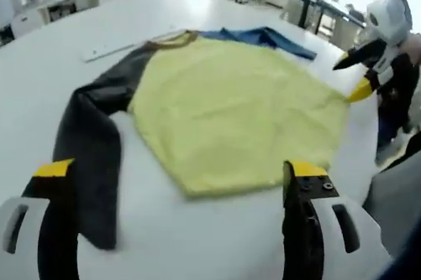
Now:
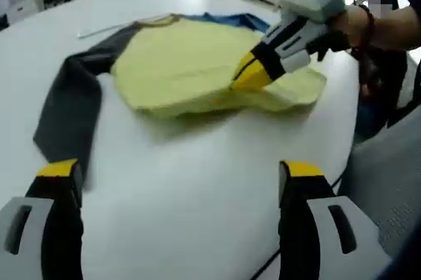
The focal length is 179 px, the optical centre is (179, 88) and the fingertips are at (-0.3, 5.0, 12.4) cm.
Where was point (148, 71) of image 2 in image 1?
[171, 110]
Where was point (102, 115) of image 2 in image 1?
[124, 169]
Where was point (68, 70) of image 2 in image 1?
[78, 111]
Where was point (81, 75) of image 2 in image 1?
[94, 117]
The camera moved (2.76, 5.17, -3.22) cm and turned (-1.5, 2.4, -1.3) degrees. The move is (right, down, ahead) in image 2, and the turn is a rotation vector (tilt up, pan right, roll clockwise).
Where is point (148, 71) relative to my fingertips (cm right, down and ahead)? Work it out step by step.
Same point in image 1: (171, 110)
Lens distortion: small
Corrected for the turn = (171, 110) rotated by (1.5, -2.4, 1.3) degrees = (163, 105)
Parallax in y = 105 - 71 = 34 px
Pixels from centre = 105 - 88 = 17 px
Depth = (focal length * move down - pixels from centre * move ahead) / parallax = (179 * 5.17 - 17 * (-3.22)) / 34 = (925.43 - (-54.74)) / 34 = 980.17 / 34 = 28.8 cm
Right of the camera = (x - centre x) * depth / focal length = (148 - 179) * 28.8 / 179 = -5.0 cm
Down from the camera = (y - centre y) * depth / focal length = (71 - 88) * 28.8 / 179 = -2.7 cm
From the fingertips = (right, down, depth) - fingertips = (-5.0, -2.7, 28.8) - (-0.3, 5.0, 12.4) = (-4.7, -7.7, 16.4) cm
Between the fingers? no
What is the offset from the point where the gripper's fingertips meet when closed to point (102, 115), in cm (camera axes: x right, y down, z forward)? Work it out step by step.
Same point in image 1: (124, 169)
Lens distortion: too large to triangulate
Depth ≈ 21.7 cm
Right of the camera ≈ -10.1 cm
Down from the camera ≈ 3.5 cm
From the fingertips = (right, down, depth) - fingertips = (-10.1, 3.5, 21.7) - (-0.3, 5.0, 12.4) = (-9.8, -1.5, 9.3) cm
Between the fingers? no
